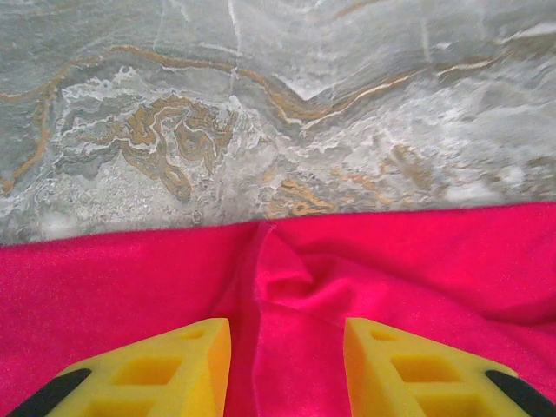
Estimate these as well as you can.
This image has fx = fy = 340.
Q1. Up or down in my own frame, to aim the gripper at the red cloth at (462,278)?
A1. Down.

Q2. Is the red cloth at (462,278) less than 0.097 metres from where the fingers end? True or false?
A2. False.

